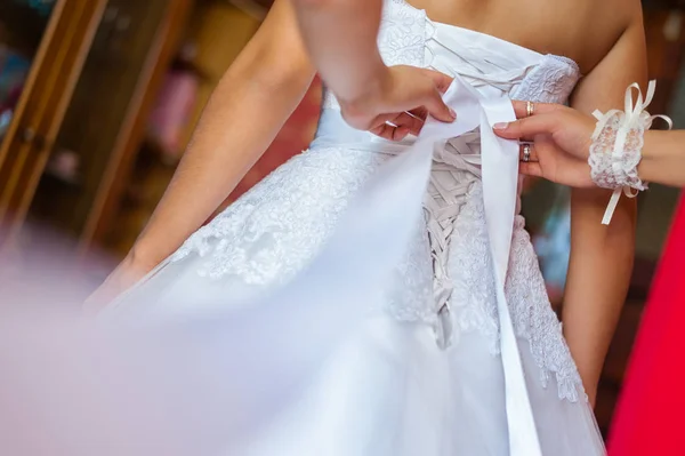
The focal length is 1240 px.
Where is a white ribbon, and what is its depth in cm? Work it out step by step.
Pixel: (627, 125)
Edge pixels: (605, 224), (638, 85)
Size in the image = sqrt((638 - 605)^2 + (224 - 85)^2) = 143 px
Real size ≈ 17.0 cm
Distance from the camera = focal length * real size / size in the image = 1240 * 17.0 / 143 = 147.4 cm
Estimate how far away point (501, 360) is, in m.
1.30
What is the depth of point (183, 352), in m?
1.19
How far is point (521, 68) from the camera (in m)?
1.48
